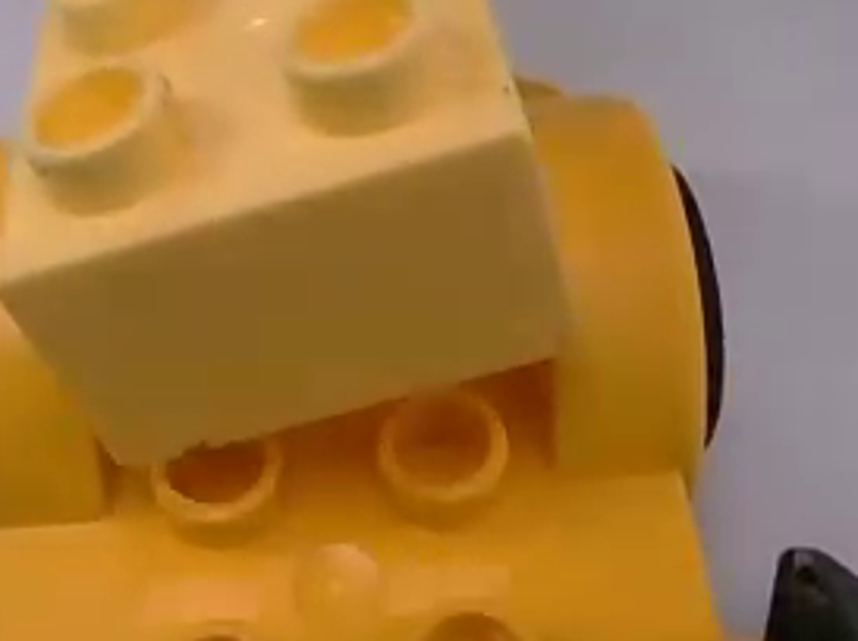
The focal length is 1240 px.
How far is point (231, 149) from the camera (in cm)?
7.5
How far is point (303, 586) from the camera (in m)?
0.084
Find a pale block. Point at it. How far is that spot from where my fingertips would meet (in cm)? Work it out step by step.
Where the fingertips would meet: pixel (371, 629), depth ≈ 9.5 cm
Pale block: pixel (290, 268), depth ≈ 7.4 cm
Ahead = object depth − fingertip depth = 7.4 − 9.5 = -2.1 cm
Right of the fingertips ≈ -0.5 cm
Down from the fingertips ≈ -2.9 cm
Straight-line distance = √(ahead² + right² + down²) = √((-2.1)² + (-0.5)² + (-2.9)²) = 3.6 cm
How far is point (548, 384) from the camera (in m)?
0.091
